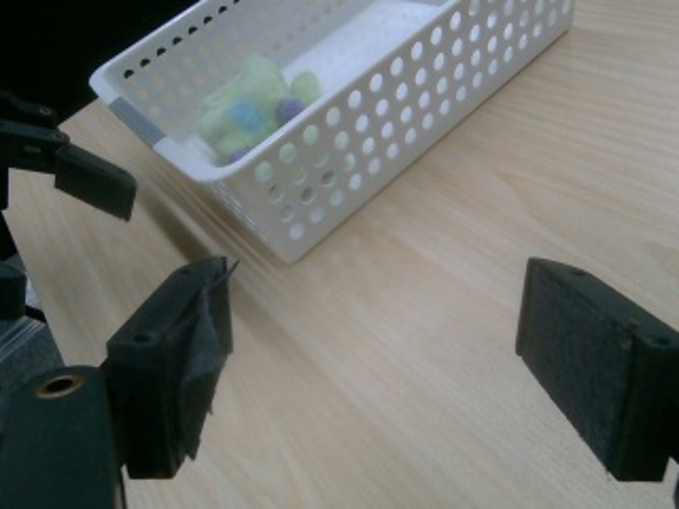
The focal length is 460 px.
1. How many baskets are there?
One basket
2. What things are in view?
A white perforated basket, a soft pale green object with blue and purple patches, a wood-grain table and black gripper parts.
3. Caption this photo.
Robot gripper near a basket holding a soft toy
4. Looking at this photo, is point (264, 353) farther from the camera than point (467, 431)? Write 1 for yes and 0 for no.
1
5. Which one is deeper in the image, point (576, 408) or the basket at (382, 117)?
The basket at (382, 117).
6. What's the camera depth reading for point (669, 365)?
66 millimetres.
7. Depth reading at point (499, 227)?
244 millimetres.
